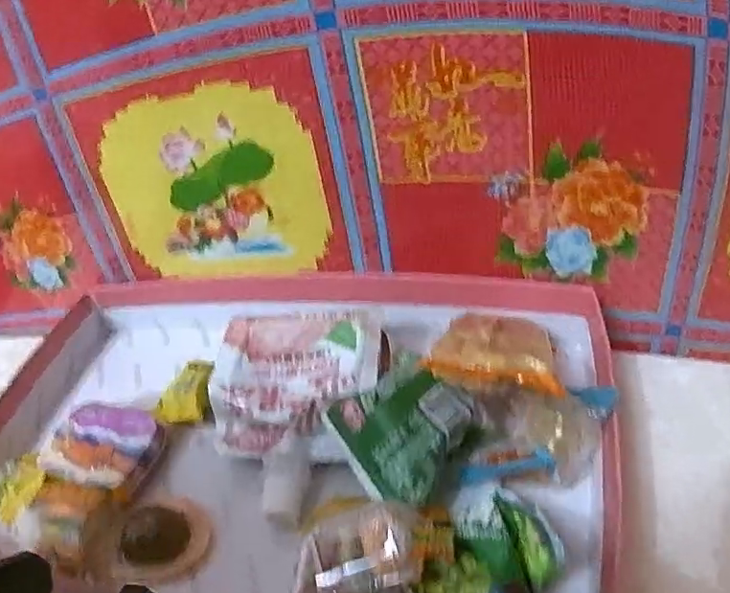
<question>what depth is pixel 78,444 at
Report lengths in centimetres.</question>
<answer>23.8 centimetres.</answer>
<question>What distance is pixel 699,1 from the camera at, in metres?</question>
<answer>0.171 metres.</answer>
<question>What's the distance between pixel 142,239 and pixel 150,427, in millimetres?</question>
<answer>110 millimetres.</answer>
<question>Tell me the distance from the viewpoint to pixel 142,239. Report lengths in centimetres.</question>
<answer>30.0 centimetres.</answer>
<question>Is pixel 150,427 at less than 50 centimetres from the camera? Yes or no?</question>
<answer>Yes.</answer>
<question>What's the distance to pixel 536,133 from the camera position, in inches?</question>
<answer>8.9 inches.</answer>
